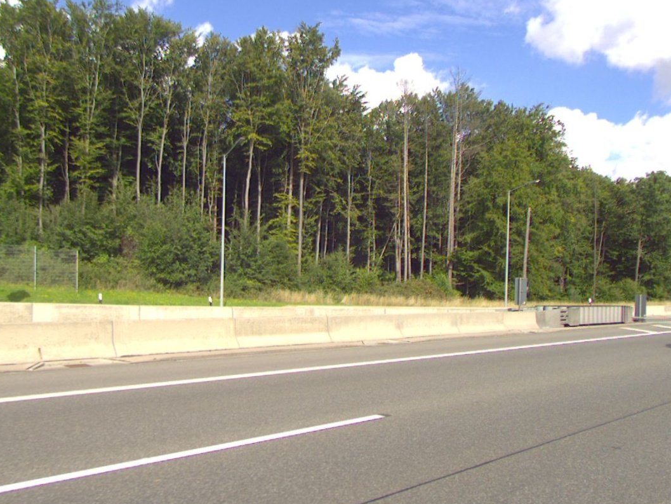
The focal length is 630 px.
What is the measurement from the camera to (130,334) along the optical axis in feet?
44.1

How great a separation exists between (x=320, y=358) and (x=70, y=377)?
5715mm

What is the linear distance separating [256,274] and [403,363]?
3349 centimetres

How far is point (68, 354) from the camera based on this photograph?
12.2 meters

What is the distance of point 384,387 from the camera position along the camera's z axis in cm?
1003

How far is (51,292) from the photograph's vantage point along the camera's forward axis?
3205cm

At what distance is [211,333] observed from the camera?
49.7 ft

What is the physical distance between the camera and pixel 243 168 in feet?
254

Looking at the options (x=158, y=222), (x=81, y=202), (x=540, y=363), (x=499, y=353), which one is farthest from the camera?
(x=81, y=202)

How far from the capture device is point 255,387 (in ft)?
31.4

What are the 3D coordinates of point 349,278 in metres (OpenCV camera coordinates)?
(1.05, 2.12, 53.64)

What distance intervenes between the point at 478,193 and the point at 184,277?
44.9 m

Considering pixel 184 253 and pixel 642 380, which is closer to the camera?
pixel 642 380

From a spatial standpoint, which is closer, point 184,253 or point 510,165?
point 184,253

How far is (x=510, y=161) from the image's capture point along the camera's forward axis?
7651 centimetres

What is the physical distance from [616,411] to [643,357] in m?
8.46

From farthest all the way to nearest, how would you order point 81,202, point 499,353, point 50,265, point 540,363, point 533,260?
point 533,260 > point 81,202 > point 50,265 > point 499,353 > point 540,363

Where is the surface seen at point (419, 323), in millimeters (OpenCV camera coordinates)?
(2752, 2343, 21783)

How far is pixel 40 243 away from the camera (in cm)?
4305

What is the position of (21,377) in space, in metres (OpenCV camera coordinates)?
(-5.25, 2.01, 9.86)

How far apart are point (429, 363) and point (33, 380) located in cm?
798

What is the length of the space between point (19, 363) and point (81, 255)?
114 ft

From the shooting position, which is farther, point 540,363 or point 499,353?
point 499,353
